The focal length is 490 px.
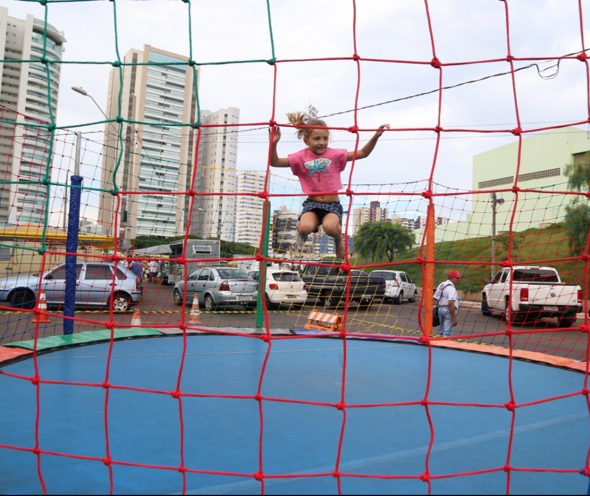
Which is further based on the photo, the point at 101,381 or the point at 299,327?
the point at 299,327

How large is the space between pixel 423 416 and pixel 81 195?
3539 mm

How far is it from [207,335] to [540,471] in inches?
148

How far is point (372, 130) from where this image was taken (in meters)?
2.04

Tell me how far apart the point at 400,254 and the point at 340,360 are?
13234 mm

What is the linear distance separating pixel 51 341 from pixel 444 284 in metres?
4.22

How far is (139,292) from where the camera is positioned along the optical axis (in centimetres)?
851

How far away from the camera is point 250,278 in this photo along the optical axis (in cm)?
822

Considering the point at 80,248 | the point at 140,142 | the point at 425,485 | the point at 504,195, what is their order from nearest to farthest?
1. the point at 425,485
2. the point at 140,142
3. the point at 80,248
4. the point at 504,195

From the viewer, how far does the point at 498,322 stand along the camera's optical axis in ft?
31.2

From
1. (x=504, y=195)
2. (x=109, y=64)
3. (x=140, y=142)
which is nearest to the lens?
(x=109, y=64)

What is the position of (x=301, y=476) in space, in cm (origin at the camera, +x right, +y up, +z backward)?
(2, -76, -163)

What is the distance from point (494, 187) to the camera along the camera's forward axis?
27.4 meters

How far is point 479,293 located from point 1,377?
1551 centimetres

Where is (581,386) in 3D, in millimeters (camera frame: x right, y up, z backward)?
(1910, -926, -3262)

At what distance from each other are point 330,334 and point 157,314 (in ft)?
23.5

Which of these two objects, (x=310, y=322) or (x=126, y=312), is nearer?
(x=310, y=322)

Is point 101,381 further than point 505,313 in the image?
No

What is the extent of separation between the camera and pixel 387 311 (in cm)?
1112

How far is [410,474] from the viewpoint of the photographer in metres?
1.74

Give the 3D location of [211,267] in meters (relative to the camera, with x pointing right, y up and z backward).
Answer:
(-1.44, -0.34, -8.41)

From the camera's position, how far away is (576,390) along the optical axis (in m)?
3.10

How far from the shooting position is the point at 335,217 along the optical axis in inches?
107
